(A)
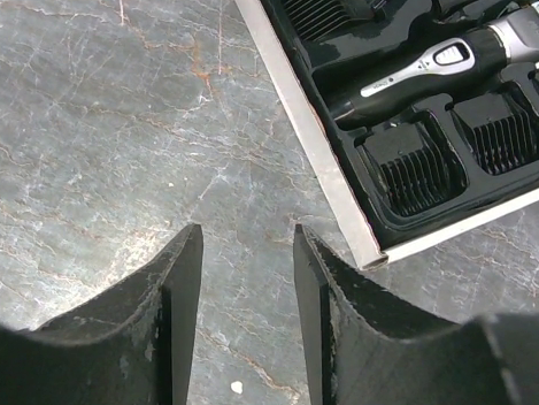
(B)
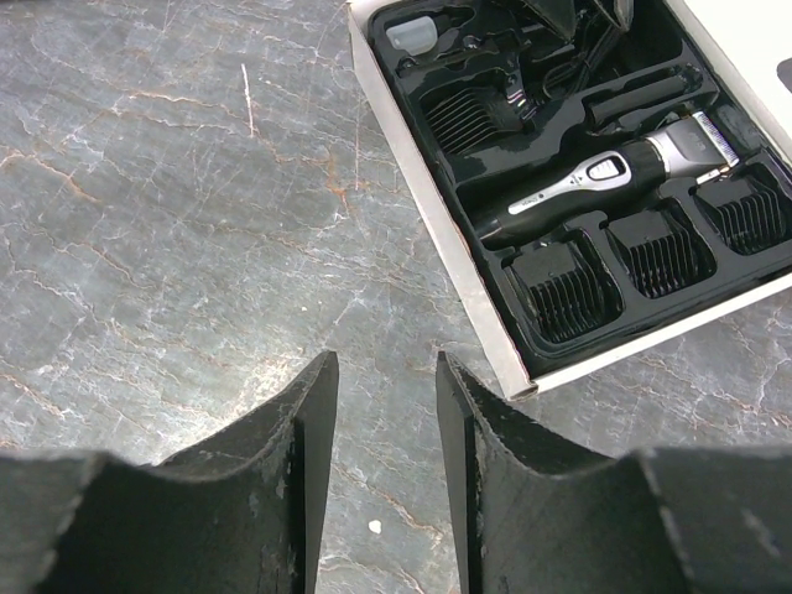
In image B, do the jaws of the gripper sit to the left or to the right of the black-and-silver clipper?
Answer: Left.
